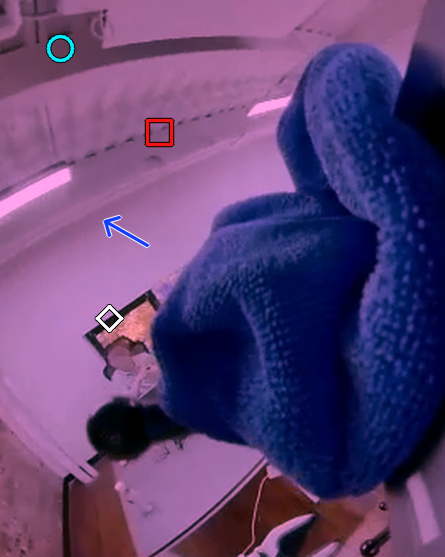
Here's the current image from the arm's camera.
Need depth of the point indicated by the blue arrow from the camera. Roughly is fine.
Approximately 9 feet
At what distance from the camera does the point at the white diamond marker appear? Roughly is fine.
Approximately 9 feet
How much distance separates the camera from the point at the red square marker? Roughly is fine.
Approximately 9 feet
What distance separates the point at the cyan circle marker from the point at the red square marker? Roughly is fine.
Approximately 7 feet
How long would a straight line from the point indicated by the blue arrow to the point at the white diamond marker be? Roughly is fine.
Approximately 4 feet
